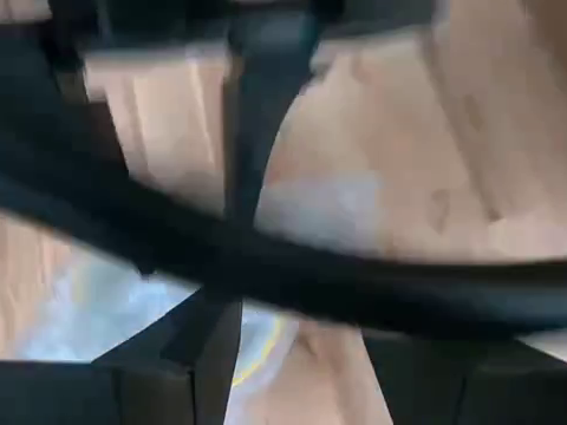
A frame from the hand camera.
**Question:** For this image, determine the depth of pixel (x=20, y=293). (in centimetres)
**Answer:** around 25.5 cm

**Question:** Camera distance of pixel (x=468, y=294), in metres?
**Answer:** around 0.066 m

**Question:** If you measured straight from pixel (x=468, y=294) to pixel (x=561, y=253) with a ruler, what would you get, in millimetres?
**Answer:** around 255 mm

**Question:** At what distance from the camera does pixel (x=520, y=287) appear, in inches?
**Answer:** around 2.6 in

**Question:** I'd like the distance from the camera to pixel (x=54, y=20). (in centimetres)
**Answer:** around 10.8 cm

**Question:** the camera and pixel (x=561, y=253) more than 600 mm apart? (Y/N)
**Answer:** N

